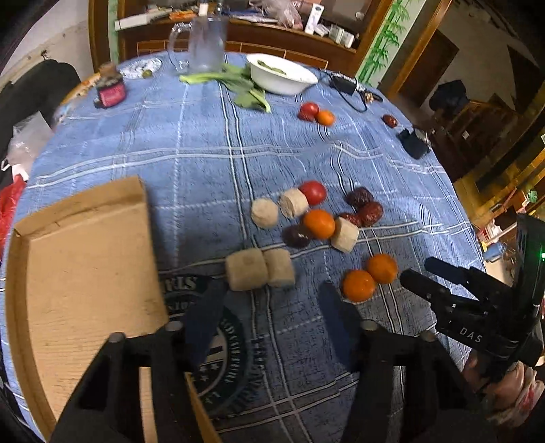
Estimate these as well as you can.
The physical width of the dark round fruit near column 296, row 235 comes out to 1.2 inches.
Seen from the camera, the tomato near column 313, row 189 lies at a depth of 9.0 inches.
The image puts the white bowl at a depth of 12.6 inches.
